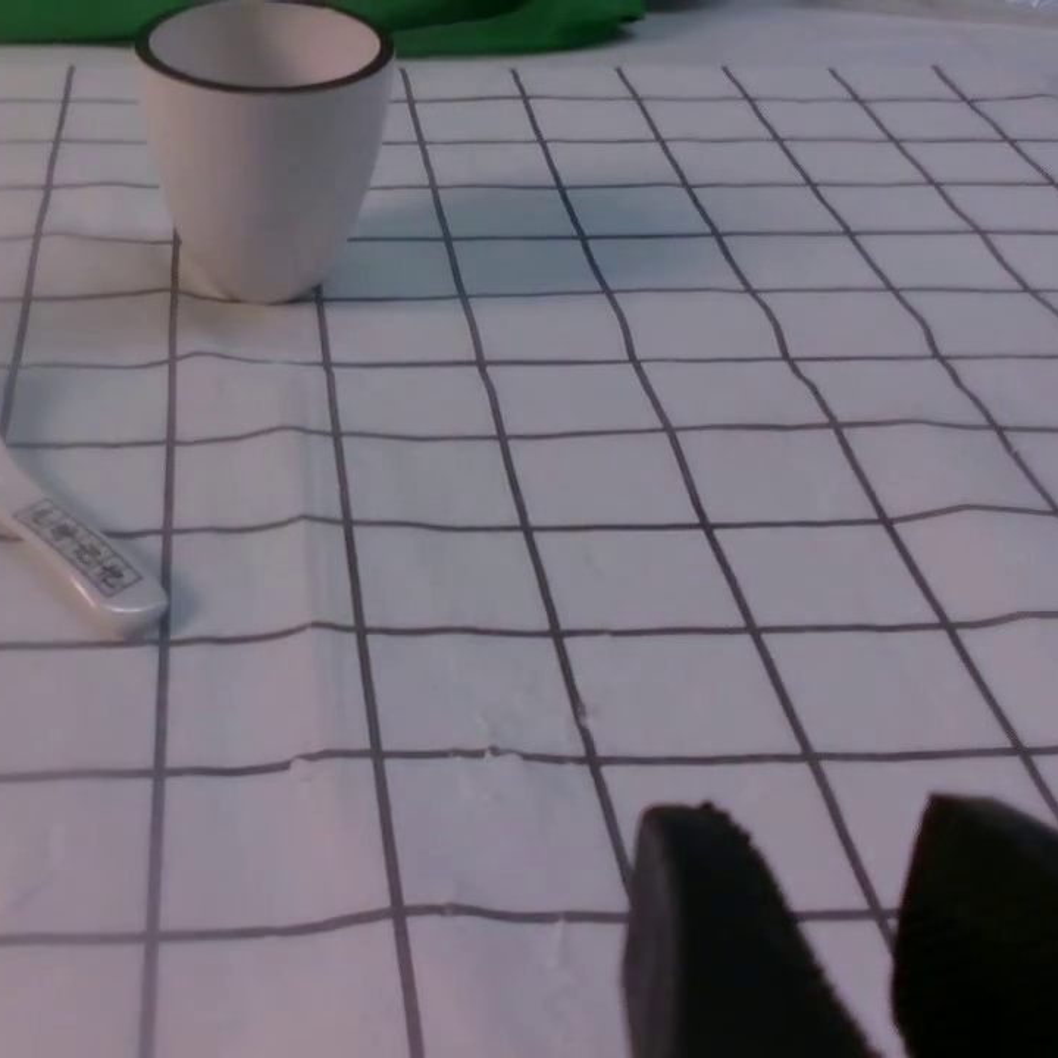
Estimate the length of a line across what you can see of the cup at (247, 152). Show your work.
Real size ≈ 6.8 cm
Endpoints: (152, 152), (376, 152)
Size in the image = 376 − 152 = 224 px
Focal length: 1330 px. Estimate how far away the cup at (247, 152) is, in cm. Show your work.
Depth = focal length × real size ÷ size in the image = 1330 × 6.8 ÷ 224 = 40.4 cm
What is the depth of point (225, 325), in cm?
42.6
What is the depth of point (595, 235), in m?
0.476
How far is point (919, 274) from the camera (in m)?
0.461
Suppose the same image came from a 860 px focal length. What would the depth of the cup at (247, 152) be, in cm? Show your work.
Depth = focal length × real size ÷ size in the image = 860 × 6.8 ÷ 224 = 26.1 cm
